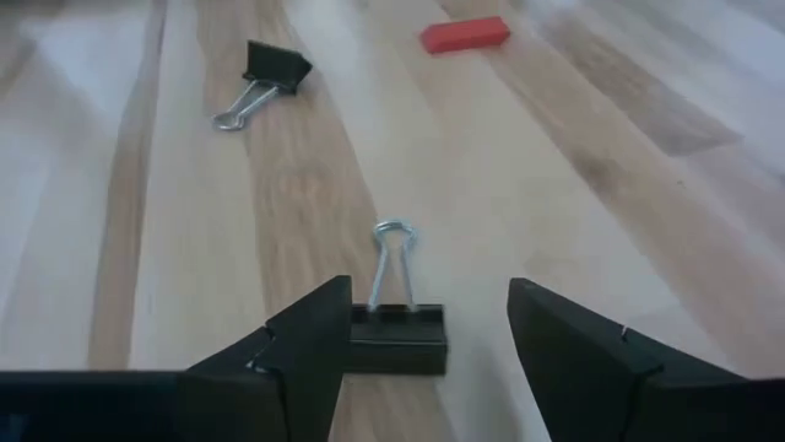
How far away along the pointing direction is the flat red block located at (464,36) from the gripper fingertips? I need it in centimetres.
15.8

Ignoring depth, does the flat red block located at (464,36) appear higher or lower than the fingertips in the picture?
higher

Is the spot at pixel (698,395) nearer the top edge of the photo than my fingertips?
no

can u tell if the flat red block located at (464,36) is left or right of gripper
right

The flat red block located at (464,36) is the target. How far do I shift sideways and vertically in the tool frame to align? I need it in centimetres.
3.0 to the right, 7.7 up

